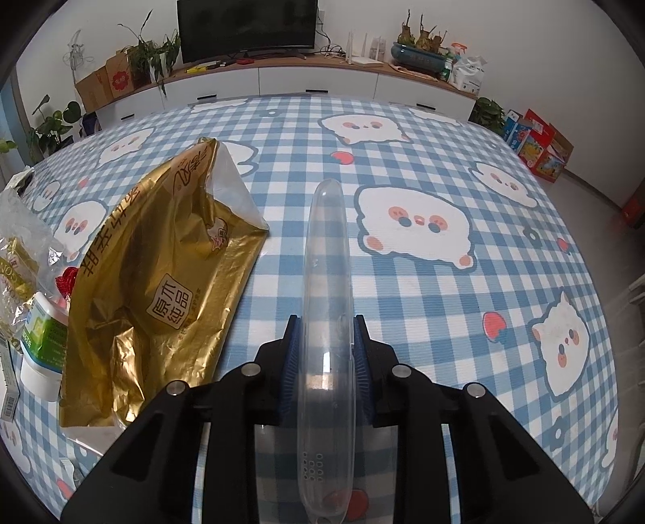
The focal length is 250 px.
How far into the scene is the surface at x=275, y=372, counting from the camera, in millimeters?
around 81 millimeters
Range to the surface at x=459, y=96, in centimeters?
around 96.6 centimeters
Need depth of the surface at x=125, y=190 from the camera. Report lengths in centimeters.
around 18.5 centimeters
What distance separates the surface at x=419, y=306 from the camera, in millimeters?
around 146 millimeters
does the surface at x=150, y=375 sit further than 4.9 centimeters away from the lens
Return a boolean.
true
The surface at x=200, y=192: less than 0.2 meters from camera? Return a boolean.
true
